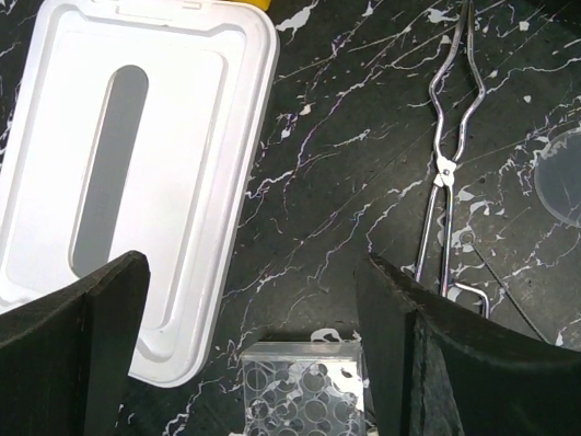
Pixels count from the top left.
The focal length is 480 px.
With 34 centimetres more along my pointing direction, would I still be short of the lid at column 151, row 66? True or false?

False

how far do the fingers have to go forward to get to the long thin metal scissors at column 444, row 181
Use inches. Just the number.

4.9

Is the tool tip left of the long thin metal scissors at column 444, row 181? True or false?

True

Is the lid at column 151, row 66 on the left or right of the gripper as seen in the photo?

left

